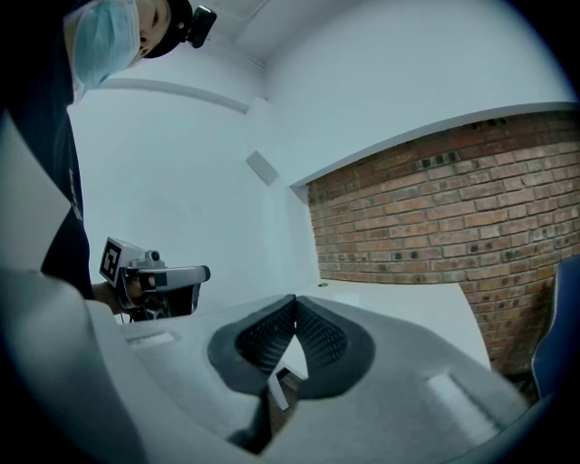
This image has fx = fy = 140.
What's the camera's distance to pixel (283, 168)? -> 34.4 inches.
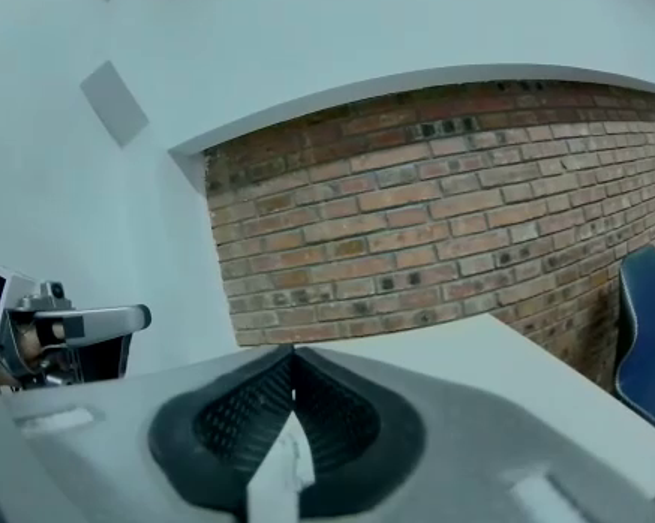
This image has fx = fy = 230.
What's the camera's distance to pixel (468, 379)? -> 16.2 inches.
